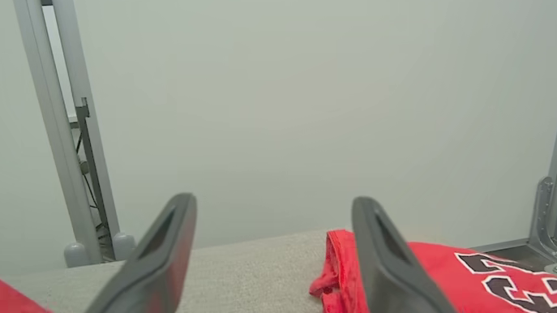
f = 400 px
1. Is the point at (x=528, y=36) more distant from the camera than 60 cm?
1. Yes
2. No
1
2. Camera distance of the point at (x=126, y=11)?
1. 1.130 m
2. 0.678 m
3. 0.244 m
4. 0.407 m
2
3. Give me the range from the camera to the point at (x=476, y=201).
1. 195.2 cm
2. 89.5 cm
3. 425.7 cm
2
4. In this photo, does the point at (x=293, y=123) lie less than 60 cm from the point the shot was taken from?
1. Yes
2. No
2
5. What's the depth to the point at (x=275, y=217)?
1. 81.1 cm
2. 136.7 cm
1
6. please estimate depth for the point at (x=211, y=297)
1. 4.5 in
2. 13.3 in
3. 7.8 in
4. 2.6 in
2
